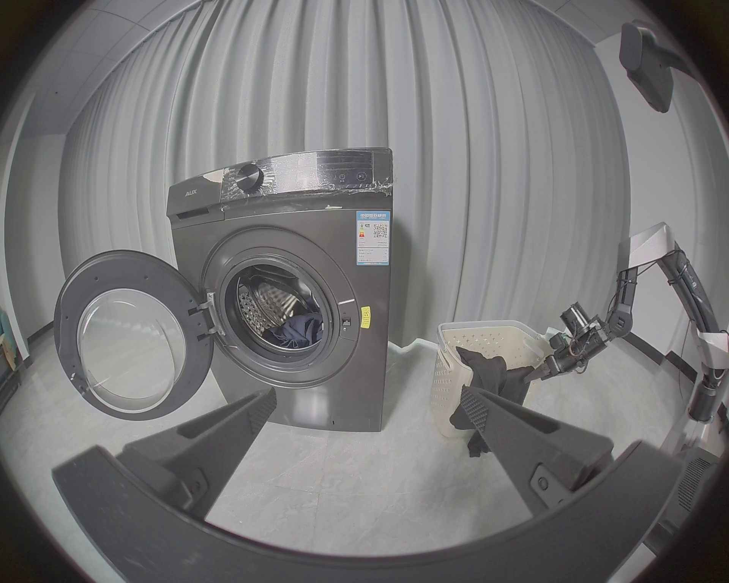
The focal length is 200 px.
Query: Depth comparison between the surface at 236,249 and the surface at 442,242: which is farther?
Result: surface at 442,242
Query: How far back from the lens is the dark blue cloth seen at 301,330 in mm? Number only.
Result: 673
Query: Is it the surface at 346,284 or the surface at 480,265 that's closer to the camera?
Result: surface at 346,284
Query: Next, the distance between the dark blue cloth seen at 301,330 and the surface at 236,249. Use mm. Number only.
Result: 361
